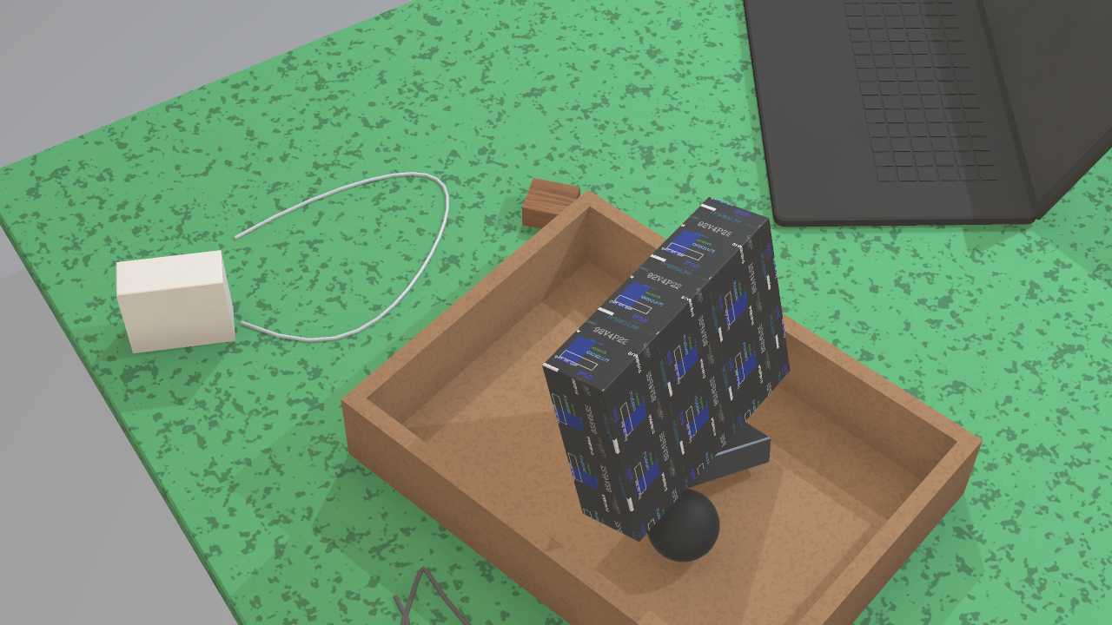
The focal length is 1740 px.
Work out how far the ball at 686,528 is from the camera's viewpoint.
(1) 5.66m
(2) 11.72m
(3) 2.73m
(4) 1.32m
(4) 1.32m

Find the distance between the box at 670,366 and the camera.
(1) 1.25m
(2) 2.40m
(1) 1.25m

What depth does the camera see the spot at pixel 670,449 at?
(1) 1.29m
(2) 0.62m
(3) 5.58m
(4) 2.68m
(1) 1.29m

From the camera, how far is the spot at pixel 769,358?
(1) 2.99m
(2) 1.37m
(2) 1.37m

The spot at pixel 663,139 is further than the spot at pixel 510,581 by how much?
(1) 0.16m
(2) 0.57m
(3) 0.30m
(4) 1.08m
(3) 0.30m

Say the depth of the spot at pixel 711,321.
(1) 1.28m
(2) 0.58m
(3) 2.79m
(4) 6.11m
(1) 1.28m

